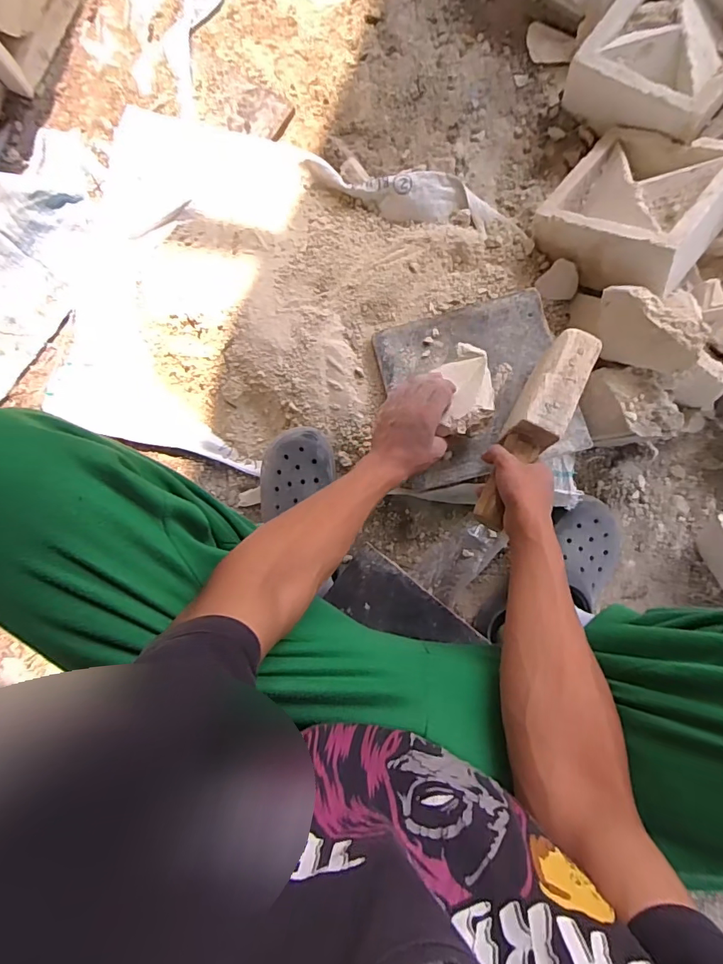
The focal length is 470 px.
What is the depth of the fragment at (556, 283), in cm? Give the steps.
Edges: (534, 283), (579, 283)
Physical size ≈ 6.7 cm
Size in the image = 579 − 534 = 45 px
Depth = focal length × physical size ÷ size in the image = 470 × 6.7 ÷ 45 = 70.0 cm
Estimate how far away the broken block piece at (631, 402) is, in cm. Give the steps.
Edges: (581, 413), (682, 413)
Physical size ≈ 14.1 cm
Size in the image = 682 − 581 = 101 px
Depth = focal length × physical size ÷ size in the image = 470 × 14.1 ÷ 101 = 65.6 cm
